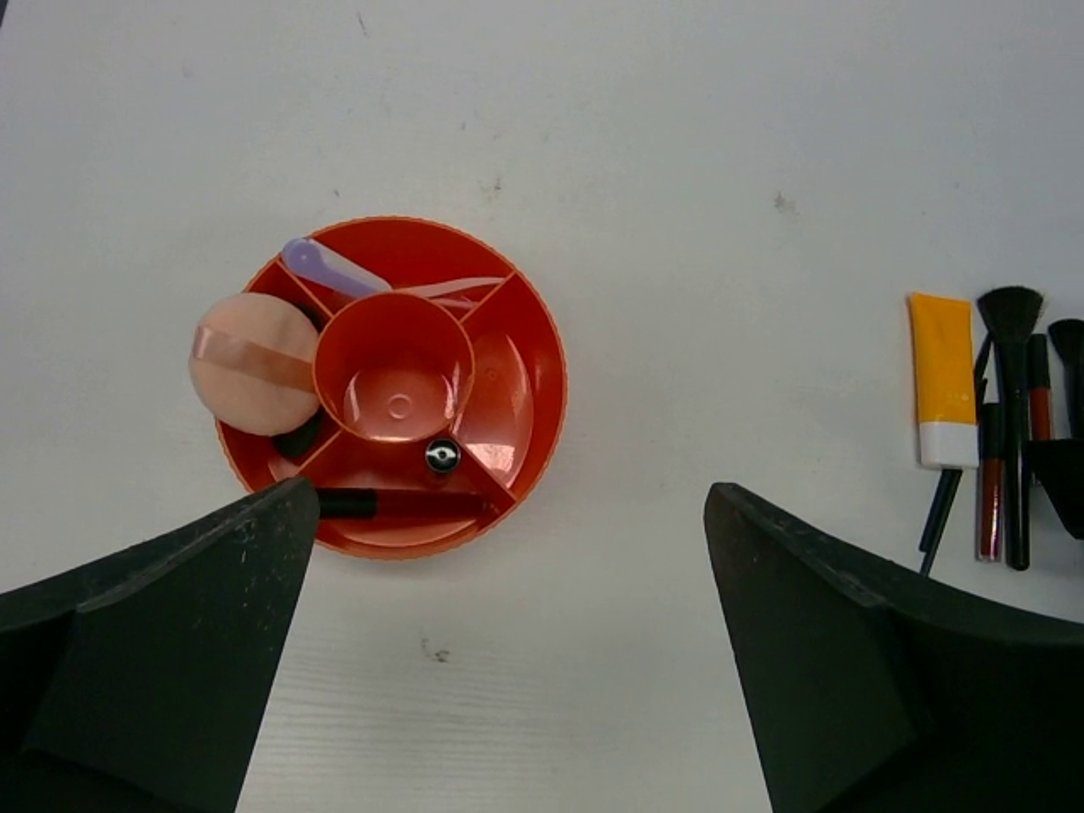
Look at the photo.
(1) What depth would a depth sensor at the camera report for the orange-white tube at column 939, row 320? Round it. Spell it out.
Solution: forty-three centimetres
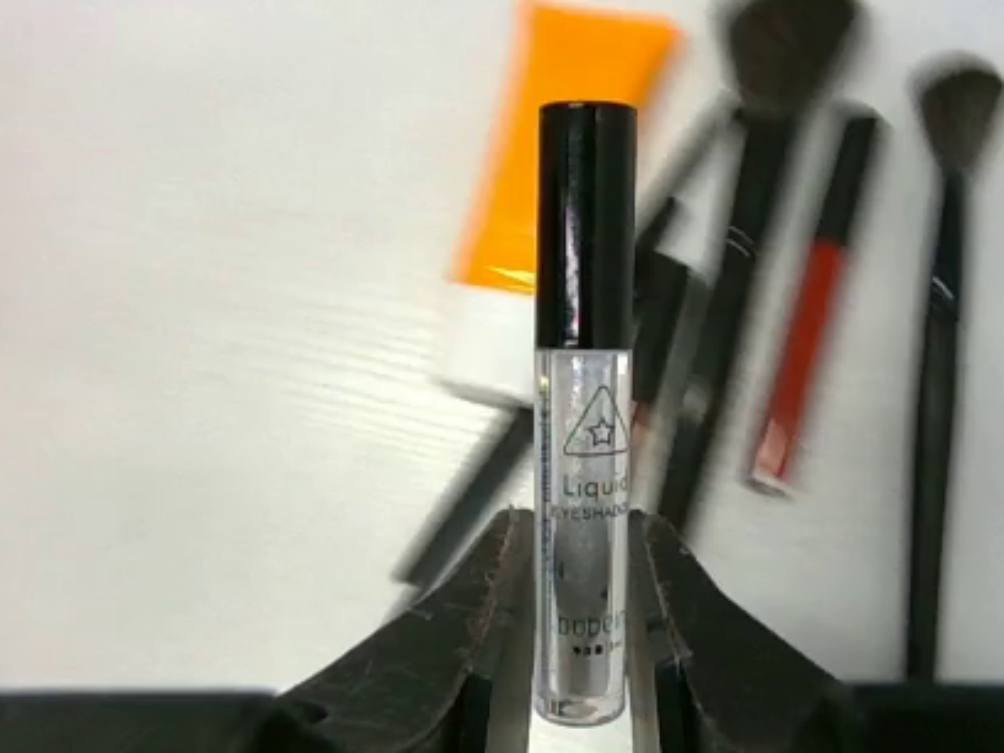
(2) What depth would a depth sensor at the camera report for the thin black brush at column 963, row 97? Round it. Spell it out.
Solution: twenty-five centimetres
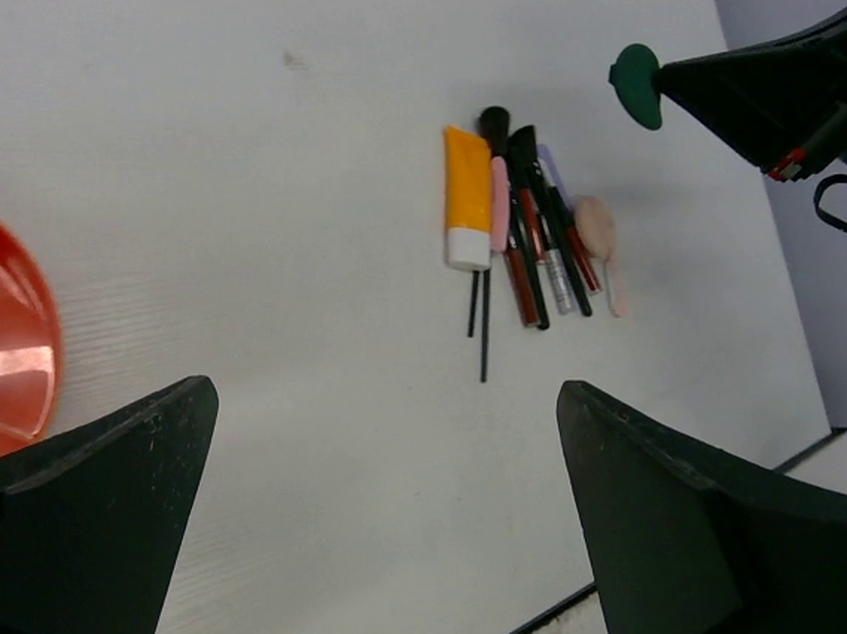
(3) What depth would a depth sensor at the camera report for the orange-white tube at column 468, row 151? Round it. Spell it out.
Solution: forty-six centimetres
